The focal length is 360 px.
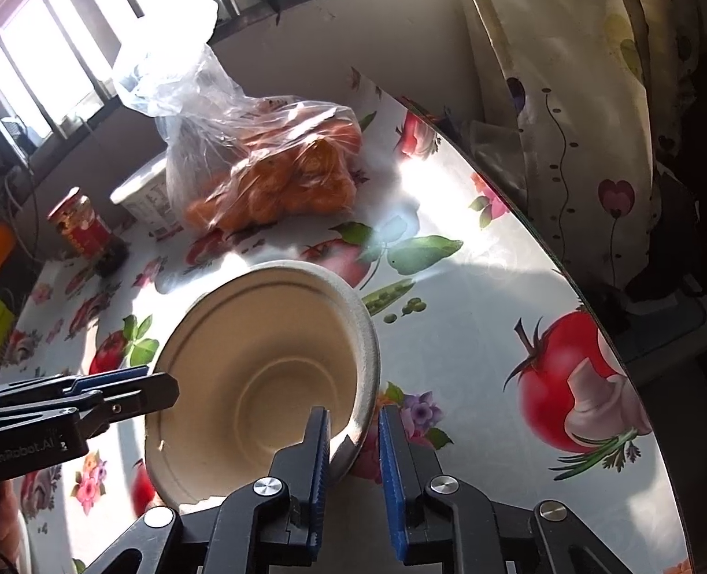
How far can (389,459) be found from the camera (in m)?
0.089

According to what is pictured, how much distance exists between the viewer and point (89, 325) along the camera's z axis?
0.366 metres

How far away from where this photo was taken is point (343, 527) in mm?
135

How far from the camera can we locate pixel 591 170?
295 mm

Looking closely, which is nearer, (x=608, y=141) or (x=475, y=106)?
(x=608, y=141)

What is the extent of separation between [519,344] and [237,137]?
0.314 m

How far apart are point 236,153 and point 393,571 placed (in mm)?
354

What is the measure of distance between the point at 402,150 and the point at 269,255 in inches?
6.29

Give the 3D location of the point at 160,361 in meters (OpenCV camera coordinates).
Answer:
(-0.110, 0.040, 0.178)

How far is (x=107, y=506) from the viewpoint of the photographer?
6.99 inches

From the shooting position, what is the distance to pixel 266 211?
0.324 metres

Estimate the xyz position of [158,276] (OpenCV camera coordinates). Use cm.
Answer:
(-22.4, -1.7, 36.6)

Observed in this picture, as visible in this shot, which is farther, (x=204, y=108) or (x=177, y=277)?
(x=177, y=277)

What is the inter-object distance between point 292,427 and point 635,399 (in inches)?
6.68

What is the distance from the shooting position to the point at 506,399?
0.495 ft

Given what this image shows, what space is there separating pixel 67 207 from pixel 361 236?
417mm

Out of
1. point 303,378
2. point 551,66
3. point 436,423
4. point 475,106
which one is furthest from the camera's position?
point 475,106

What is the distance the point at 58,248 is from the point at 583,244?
937 mm

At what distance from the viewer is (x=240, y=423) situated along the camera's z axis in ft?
0.602

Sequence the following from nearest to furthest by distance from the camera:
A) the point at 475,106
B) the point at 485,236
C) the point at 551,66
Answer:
the point at 485,236
the point at 551,66
the point at 475,106

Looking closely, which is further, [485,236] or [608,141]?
[608,141]

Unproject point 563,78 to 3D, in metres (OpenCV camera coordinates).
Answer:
(0.205, -0.213, 0.263)

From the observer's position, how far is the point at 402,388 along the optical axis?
17.5 cm
